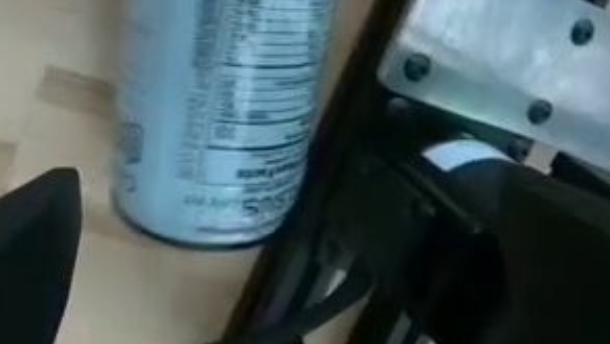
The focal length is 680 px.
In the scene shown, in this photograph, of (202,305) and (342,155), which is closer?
(342,155)

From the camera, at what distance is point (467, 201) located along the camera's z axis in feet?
0.622

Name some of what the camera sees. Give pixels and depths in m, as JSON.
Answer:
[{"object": "metal bracket", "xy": [575, 74], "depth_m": 0.250}]

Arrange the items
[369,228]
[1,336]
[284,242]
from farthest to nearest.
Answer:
1. [284,242]
2. [369,228]
3. [1,336]

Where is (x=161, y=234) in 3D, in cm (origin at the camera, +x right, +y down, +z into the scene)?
(-4.0, 1.7, 18.7)

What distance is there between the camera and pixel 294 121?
0.183 metres

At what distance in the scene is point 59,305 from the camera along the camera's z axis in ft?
0.316

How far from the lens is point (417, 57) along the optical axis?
221mm

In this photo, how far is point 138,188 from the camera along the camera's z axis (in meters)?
0.184

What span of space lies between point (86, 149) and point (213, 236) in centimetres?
7.1

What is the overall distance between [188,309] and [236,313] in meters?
0.020

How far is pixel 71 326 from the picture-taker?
26.2 centimetres

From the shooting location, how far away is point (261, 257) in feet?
0.884

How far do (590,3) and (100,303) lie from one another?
0.210 meters

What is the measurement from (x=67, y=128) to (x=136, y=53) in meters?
0.065

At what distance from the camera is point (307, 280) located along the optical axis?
256mm

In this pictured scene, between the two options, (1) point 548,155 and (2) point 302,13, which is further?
(1) point 548,155

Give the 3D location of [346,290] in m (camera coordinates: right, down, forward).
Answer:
(0.013, 0.038, 0.226)
